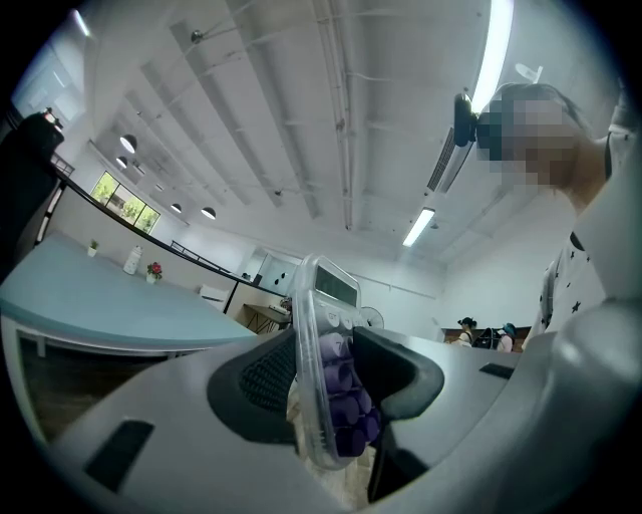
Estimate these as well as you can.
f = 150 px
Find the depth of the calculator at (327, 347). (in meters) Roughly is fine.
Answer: Roughly 0.1 m.
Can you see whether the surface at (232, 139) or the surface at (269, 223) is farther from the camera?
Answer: Looks like the surface at (269, 223).
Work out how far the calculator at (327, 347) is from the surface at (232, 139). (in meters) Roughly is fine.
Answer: It's about 4.1 m.
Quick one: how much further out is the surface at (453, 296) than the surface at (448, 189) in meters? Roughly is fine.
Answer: Approximately 1.2 m.
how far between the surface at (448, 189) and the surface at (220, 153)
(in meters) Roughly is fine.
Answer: Looks like 5.0 m.
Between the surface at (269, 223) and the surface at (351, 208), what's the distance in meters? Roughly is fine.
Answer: I'd say 2.8 m.
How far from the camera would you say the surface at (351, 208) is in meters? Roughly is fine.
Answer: 3.3 m.
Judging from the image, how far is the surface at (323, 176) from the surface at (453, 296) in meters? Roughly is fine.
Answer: That's roughly 4.0 m.
